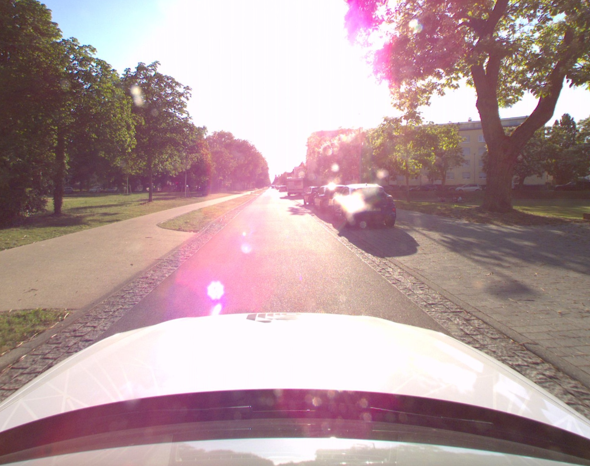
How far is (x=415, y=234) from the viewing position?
10.2 meters

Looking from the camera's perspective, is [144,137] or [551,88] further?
[144,137]

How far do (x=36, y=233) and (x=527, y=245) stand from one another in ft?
41.3

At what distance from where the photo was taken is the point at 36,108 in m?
10.2

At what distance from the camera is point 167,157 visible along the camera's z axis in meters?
23.8

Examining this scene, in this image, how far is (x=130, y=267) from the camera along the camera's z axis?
6494mm

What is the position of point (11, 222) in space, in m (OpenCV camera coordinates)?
(-9.04, -0.33, 10.06)

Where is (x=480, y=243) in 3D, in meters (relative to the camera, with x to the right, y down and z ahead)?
(4.37, 0.19, 8.51)

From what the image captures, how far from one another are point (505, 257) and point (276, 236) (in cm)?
550

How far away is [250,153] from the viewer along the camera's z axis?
77.4m

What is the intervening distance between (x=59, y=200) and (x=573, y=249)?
614 inches

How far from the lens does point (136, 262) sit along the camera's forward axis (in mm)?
6877

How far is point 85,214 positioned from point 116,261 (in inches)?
364

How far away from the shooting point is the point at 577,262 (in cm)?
639

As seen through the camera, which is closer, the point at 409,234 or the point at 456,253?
the point at 456,253

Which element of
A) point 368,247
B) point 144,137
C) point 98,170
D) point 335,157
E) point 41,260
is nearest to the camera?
point 41,260

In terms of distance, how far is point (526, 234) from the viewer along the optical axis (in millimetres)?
9328

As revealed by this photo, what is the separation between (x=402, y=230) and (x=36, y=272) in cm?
944

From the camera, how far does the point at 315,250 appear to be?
8.15 m

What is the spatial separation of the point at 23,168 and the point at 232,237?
668 centimetres

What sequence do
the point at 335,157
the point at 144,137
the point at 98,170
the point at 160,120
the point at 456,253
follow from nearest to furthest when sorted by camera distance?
1. the point at 456,253
2. the point at 160,120
3. the point at 144,137
4. the point at 335,157
5. the point at 98,170

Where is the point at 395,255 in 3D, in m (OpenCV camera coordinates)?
(2.15, 0.44, 7.65)

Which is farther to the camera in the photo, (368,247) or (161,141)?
(161,141)
